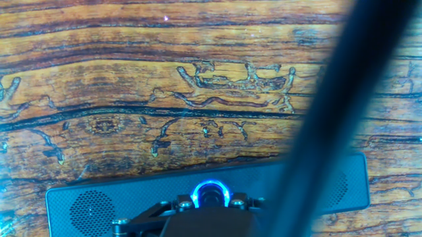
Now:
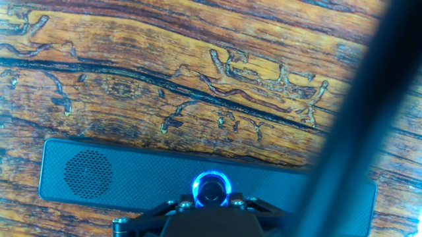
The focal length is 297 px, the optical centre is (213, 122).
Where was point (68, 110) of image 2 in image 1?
[61, 158]
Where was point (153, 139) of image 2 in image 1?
[147, 165]
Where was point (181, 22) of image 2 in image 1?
[143, 50]
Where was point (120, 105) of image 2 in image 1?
[108, 140]
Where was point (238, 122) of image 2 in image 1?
[221, 127]
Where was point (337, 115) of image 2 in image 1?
[312, 97]
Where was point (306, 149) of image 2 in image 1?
[292, 136]
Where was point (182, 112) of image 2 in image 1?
[167, 132]
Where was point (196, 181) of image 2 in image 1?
[194, 194]
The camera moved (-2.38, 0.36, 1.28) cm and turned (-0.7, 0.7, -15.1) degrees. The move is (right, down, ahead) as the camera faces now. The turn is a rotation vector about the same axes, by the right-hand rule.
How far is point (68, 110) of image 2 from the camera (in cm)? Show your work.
In image 1: (61, 158)
Lens distortion: small
Corrected for the turn = (61, 158) rotated by (0.7, -0.7, 15.1) degrees = (53, 113)
Parallax in x = 53 - 68 = -15 px
Pixels from centre = 53 - 213 = -160 px
Depth = (focal length * move right - pixels from centre * move ahead) / parallax = (297 * (-2.38) - (-160) * 1.28) / (-15) = (-706.86 - (-204.8)) / (-15) = -502.06 / (-15) = 33.5 cm
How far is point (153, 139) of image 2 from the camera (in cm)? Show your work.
In image 1: (147, 165)
Lens distortion: small
Corrected for the turn = (147, 165) rotated by (0.7, -0.7, 15.1) degrees = (135, 142)
Parallax in x = 135 - 153 = -18 px
Pixels from centre = 135 - 213 = -78 px
Depth = (focal length * move right - pixels from centre * move ahead) / parallax = (297 * (-2.38) - (-78) * 1.28) / (-18) = (-706.86 - (-99.84)) / (-18) = -607.02 / (-18) = 33.7 cm
